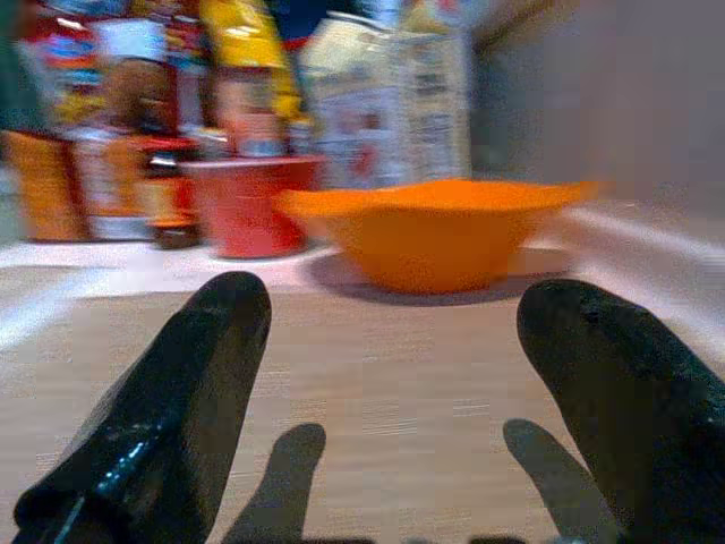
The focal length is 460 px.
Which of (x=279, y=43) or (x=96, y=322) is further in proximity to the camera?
(x=279, y=43)

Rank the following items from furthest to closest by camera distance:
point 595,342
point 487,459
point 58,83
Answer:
point 58,83, point 487,459, point 595,342

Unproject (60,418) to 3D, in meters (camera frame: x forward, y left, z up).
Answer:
(0.162, 0.109, -0.055)

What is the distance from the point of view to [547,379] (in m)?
0.10

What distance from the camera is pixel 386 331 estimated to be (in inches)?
8.89

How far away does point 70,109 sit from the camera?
47.7 cm

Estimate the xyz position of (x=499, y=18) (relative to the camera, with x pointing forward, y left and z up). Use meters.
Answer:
(0.427, -0.127, 0.231)

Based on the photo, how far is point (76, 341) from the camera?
0.23 m

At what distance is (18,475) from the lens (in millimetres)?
134

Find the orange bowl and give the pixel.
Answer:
(436, 232)

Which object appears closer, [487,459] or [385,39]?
[487,459]

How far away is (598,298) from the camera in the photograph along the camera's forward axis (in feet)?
0.27

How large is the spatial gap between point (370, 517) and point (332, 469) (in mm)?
21

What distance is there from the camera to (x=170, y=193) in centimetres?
44.1

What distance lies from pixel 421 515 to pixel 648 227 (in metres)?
0.23

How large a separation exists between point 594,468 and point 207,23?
528 mm

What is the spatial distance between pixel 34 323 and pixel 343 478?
0.765 ft

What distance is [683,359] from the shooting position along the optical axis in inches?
2.58
